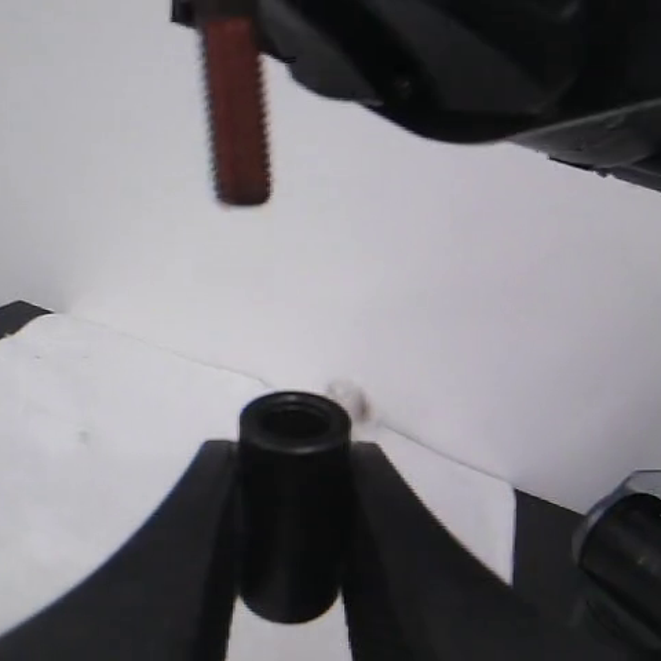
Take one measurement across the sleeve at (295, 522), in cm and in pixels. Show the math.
True size: about 3.7 cm
Edges: (295, 391), (295, 623)
Apparent size = 623 - 391 = 232 px
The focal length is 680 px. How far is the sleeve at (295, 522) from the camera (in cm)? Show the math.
Depth = focal length * true size / apparent size = 680 * 3.7 / 232 = 10.8 cm
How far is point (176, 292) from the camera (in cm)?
81.1
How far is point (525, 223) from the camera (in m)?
0.64
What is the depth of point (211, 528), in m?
0.09
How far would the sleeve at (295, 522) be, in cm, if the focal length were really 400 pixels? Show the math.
Depth = focal length * true size / apparent size = 400 * 3.7 / 232 = 6.4 cm
